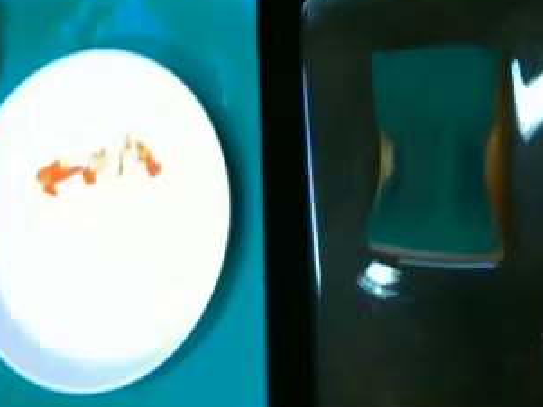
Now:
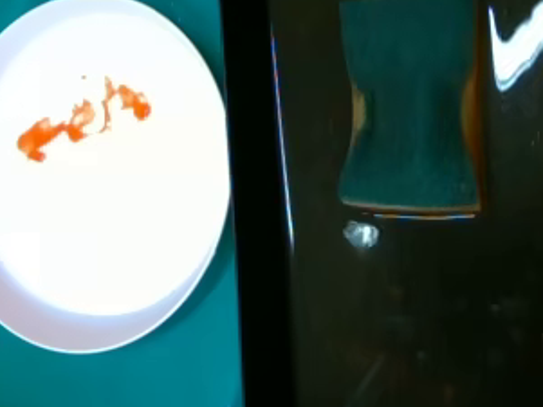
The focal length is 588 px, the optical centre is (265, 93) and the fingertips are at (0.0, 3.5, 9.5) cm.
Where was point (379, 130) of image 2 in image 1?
[406, 178]
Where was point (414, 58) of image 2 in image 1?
[440, 111]
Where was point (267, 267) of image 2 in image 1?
[294, 297]
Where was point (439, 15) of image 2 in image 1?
[464, 72]
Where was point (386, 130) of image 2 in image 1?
[413, 179]
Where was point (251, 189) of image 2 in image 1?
[280, 223]
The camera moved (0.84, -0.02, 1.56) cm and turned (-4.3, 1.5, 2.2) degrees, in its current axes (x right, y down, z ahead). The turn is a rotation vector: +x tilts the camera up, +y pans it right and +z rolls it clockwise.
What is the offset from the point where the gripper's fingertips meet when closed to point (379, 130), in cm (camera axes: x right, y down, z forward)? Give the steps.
Match in image 1: (406, 178)
Lens distortion: small
With the camera's turn undone = (406, 178) rotated by (4.3, -1.5, -2.2) degrees = (391, 128)
Disparity in x = 391 - 379 = 12 px
Pixels from centre = 391 - 265 = 126 px
Depth = (focal length * move right - pixels from centre * move ahead) / disparity = (588 * 0.84 - 126 * 1.56) / 12 = (493.92 - 196.56) / 12 = 297.36 / 12 = 24.8 cm
Right of the camera = (x - centre x) * depth / focal length = (379 - 265) * 24.8 / 588 = 4.8 cm
Down from the camera = (y - centre y) * depth / focal length = (130 - 93) * 24.8 / 588 = 1.6 cm
From the fingertips = (right, down, depth) - fingertips = (4.8, 1.6, 24.8) - (0.0, 3.5, 9.5) = (4.8, -1.9, 15.3) cm
Between the fingers? no
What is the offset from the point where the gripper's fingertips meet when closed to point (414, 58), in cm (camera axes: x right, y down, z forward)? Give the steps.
Match in image 1: (440, 111)
Lens distortion: small
With the camera's turn undone = (440, 111) rotated by (4.3, -1.5, -2.2) degrees = (423, 60)
Disparity in x = 423 - 414 = 9 px, too small to triangulate
Estimated depth ≈ 24.4 cm
Right of the camera = (x - centre x) * depth / focal length = (414 - 265) * 24.4 / 588 = 6.2 cm
Down from the camera = (y - centre y) * depth / focal length = (58 - 93) * 24.4 / 588 = -1.5 cm
From the fingertips = (right, down, depth) - fingertips = (6.2, -1.5, 24.4) - (0.0, 3.5, 9.5) = (6.2, -5.0, 14.9) cm
Between the fingers? no
